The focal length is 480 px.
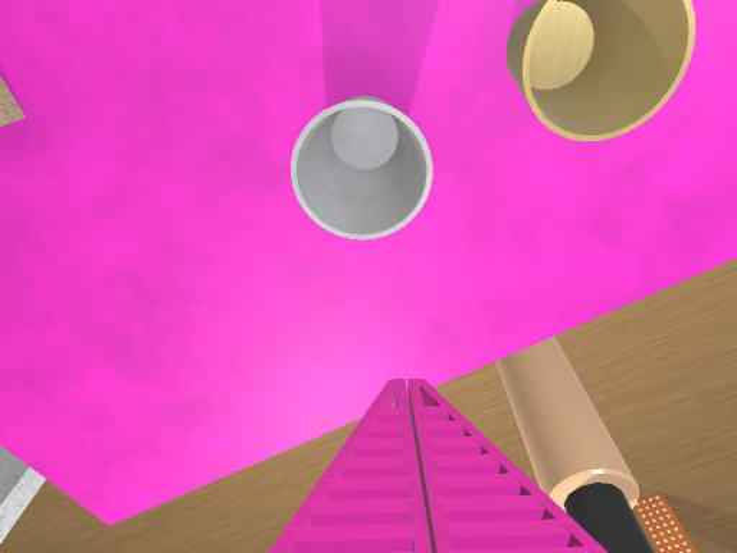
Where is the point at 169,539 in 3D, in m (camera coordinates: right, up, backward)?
(-0.646, -0.852, -1.540)

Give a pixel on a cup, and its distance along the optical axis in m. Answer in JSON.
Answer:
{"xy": [362, 169], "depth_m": 0.330}

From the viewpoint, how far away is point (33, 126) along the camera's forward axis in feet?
1.05

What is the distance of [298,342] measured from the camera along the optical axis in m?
0.41

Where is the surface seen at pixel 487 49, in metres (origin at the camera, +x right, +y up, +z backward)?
(0.074, 0.141, -0.296)

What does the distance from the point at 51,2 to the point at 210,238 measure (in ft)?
0.56

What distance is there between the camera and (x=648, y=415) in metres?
1.26

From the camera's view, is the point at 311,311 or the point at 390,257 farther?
the point at 311,311

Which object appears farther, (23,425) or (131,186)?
(23,425)

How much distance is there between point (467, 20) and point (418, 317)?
0.712 ft

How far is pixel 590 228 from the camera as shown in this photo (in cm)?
35.3

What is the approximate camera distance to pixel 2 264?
373 millimetres

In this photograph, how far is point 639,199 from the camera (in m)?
0.34

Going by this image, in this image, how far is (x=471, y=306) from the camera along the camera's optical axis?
15.25 inches

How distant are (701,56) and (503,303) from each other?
0.21 meters

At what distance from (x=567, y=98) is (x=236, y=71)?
0.21 metres

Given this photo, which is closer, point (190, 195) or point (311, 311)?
point (190, 195)

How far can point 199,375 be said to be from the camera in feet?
1.40
